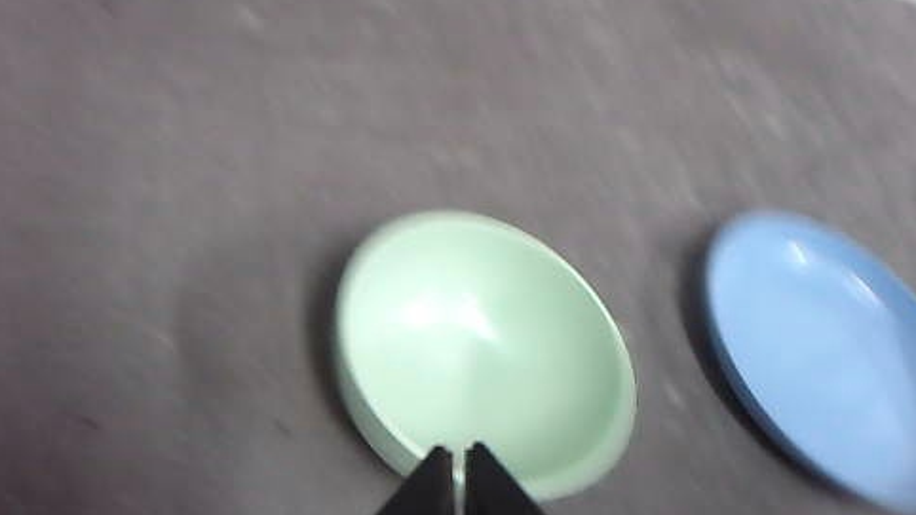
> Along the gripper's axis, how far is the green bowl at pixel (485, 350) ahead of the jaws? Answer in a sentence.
I'd say 27.2 cm.
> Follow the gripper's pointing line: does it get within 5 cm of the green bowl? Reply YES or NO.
NO
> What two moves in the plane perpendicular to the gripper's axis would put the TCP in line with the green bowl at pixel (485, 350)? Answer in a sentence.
Move the gripper 1.1 cm to the right and 11.5 cm down.
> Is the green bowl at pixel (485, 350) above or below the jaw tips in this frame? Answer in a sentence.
The green bowl at pixel (485, 350) appears above the jaw tips in the frame.
